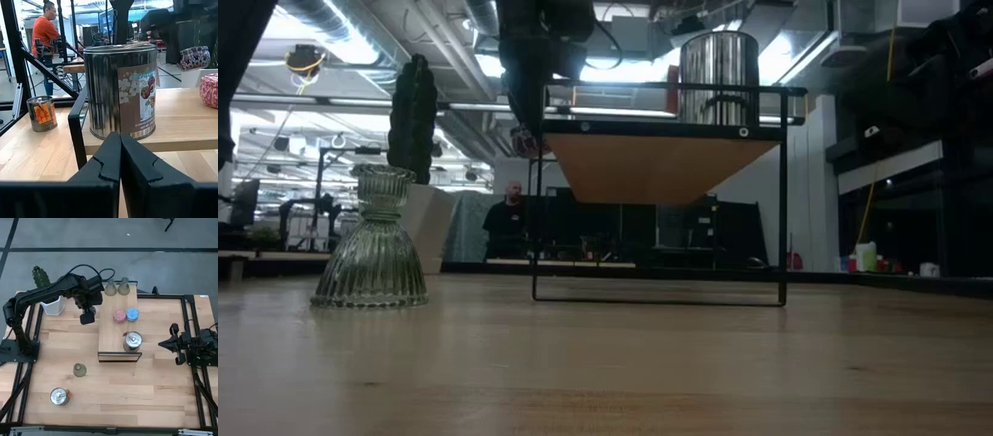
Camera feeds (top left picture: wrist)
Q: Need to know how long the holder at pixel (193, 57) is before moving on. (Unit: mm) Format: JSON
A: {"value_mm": 59}
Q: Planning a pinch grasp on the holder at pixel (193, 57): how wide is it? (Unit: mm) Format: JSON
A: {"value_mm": 41}
